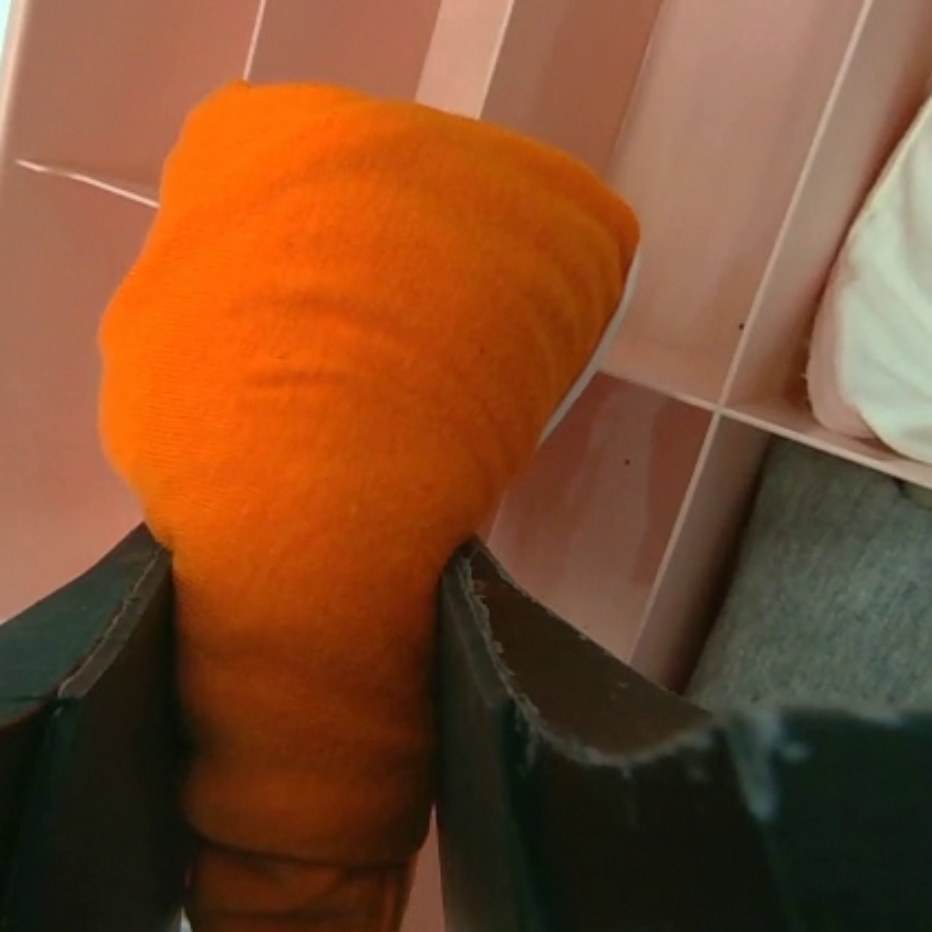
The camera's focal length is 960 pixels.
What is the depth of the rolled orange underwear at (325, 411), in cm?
11.0
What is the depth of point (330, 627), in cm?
10.6
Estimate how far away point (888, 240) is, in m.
0.165
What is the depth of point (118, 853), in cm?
8.4
